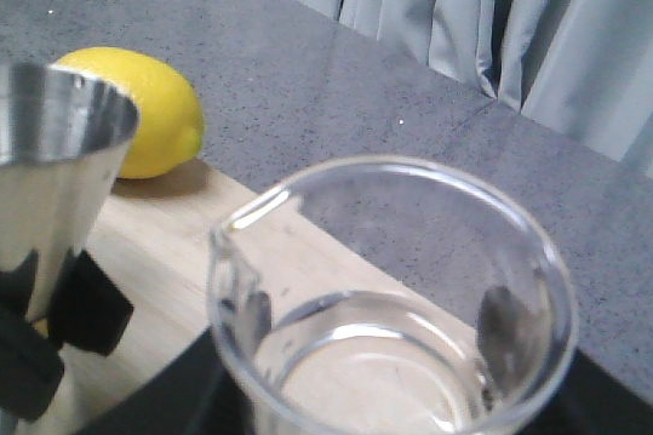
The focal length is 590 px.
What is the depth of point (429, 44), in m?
0.636
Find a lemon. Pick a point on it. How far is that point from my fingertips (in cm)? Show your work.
Where the fingertips would meet: at (384, 332), depth: about 11.7 cm
Lemon: at (171, 130), depth: about 29.4 cm
Forward = object depth - fingertip depth = 29.4 - 11.7 = 17.7 cm
Right of the fingertips: about -10.4 cm
Down from the fingertips: about -5.2 cm
Straight-line distance = sqrt(forward^2 + right^2 + down^2) = sqrt(17.7^2 + (-10.4)^2 + (-5.2)^2) = 21.2 cm
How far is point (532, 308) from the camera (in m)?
0.091
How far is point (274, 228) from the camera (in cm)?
9.6
